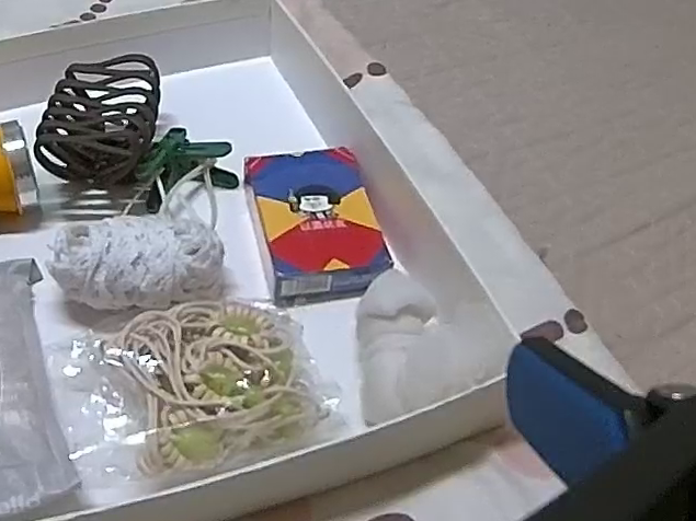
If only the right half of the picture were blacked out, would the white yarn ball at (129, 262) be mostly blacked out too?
no
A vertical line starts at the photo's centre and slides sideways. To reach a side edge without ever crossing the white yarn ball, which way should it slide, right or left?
right
